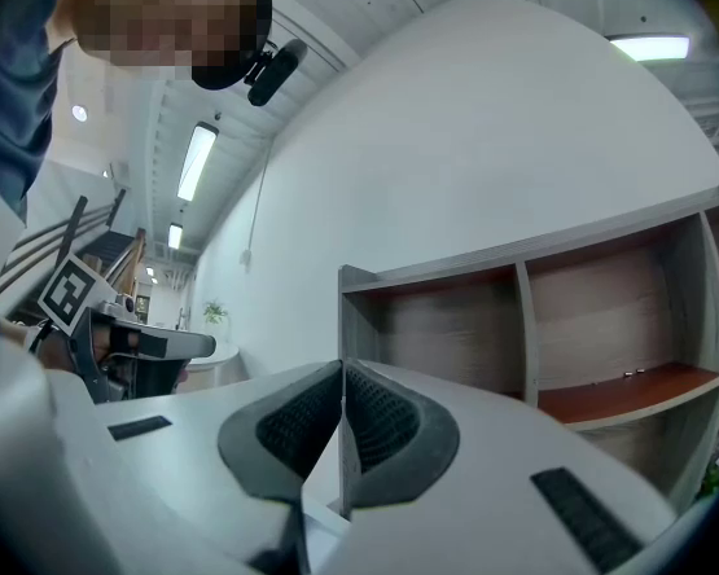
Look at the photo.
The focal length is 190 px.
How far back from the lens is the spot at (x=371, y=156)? 58.0 centimetres
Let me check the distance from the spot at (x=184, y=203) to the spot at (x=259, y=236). 237.9 centimetres
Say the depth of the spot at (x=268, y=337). 83.2 centimetres
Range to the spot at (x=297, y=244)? 78.4 centimetres
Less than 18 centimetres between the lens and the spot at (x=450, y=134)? nope
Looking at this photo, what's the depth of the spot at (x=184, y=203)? 210.4 centimetres
